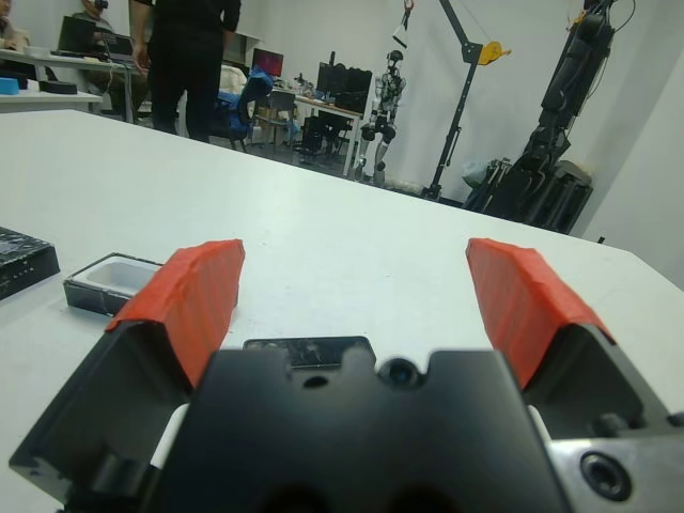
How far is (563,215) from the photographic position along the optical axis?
6.977 feet

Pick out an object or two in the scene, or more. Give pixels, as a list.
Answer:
- person (186, 53)

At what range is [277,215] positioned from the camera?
17.37 inches

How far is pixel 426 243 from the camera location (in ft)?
1.53

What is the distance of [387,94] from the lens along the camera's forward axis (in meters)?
2.83

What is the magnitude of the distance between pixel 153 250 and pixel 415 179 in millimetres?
3390

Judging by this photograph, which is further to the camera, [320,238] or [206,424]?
[320,238]

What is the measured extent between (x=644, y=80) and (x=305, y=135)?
2.98 meters

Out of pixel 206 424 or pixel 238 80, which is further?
pixel 238 80

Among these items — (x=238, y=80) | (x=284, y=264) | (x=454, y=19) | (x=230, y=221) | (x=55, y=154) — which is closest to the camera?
(x=284, y=264)

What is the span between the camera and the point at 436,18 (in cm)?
281.8

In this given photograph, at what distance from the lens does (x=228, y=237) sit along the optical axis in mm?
357

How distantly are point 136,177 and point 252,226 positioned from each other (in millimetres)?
205

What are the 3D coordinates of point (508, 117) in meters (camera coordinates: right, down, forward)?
(1.483, -1.523, 3.028)

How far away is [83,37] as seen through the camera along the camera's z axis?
2197mm

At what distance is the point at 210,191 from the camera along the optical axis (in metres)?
0.46

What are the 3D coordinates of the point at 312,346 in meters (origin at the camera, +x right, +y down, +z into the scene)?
(-0.027, 0.047, 0.215)

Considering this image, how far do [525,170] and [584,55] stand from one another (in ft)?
1.90
